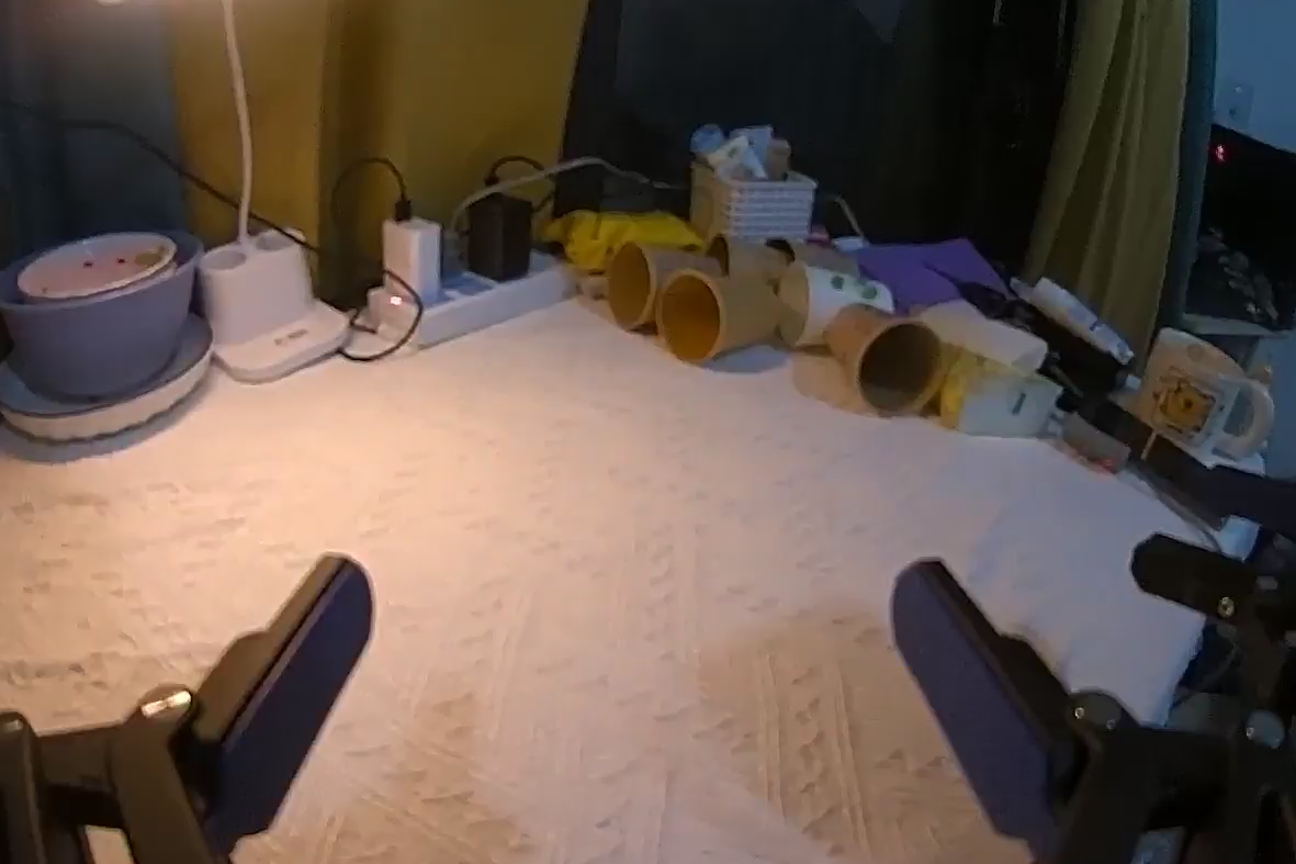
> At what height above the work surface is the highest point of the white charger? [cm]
8.0
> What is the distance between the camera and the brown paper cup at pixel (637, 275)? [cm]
55.4
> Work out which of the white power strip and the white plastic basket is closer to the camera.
white power strip
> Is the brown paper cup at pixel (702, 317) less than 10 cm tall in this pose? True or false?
true
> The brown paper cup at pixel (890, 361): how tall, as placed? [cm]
6.8
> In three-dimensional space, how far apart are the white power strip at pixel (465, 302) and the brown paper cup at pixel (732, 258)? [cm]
22.4
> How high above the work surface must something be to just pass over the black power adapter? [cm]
8.9
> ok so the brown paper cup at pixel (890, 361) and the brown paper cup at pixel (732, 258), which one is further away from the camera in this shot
brown paper cup at pixel (732, 258)
